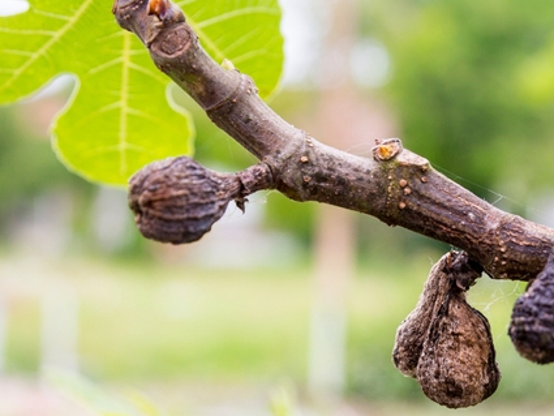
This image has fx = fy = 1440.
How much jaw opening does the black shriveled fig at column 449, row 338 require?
2.0 cm.
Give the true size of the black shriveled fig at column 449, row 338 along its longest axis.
3.1 cm.
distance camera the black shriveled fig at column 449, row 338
29.1 cm.
